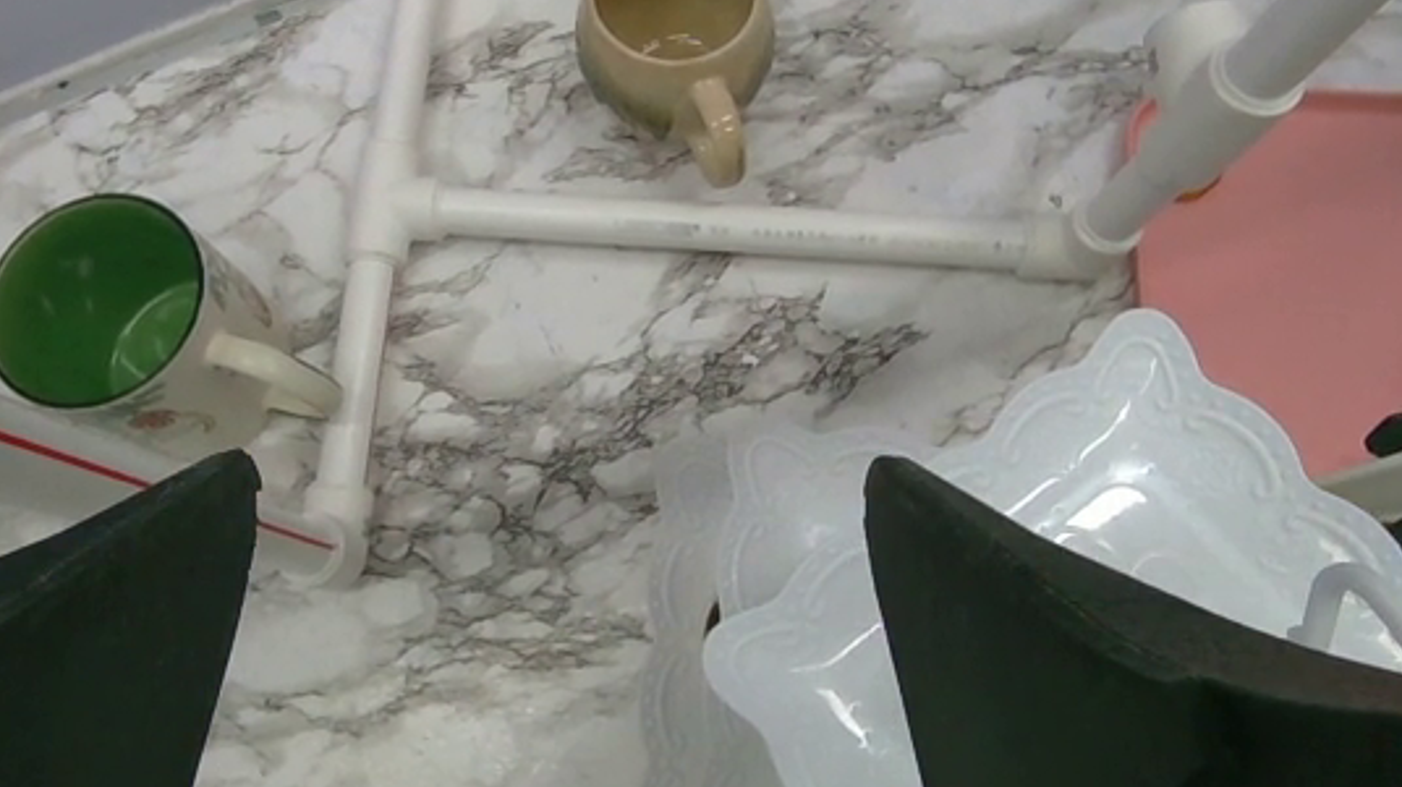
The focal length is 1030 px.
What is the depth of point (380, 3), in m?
0.616
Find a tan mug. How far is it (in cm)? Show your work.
Position in the image: (676, 32)
Endpoints: (576, 22), (768, 70)
Apparent size = √((768 - 576)² + (70 - 22)²) = 198 px
True size ≈ 9.9 cm
Depth = focal length × true size / apparent size = 1030 × 9.9 / 198 = 51.5 cm
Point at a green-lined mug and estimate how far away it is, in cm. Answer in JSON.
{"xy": [116, 322], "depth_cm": 50.8}
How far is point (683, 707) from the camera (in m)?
0.475
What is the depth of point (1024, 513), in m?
0.248
